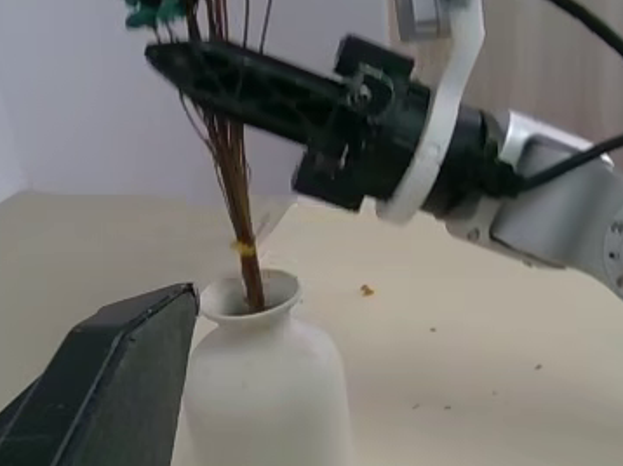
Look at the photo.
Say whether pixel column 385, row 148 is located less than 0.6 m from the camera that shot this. Yes
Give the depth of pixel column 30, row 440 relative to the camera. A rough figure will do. About 0.06 m
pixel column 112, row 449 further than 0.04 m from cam Yes
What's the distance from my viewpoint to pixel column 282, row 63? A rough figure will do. About 0.26 m
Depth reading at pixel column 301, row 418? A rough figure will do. About 0.29 m
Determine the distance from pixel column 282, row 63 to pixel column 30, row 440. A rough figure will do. About 0.22 m
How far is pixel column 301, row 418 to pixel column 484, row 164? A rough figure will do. About 0.13 m
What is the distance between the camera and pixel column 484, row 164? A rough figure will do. About 0.28 m
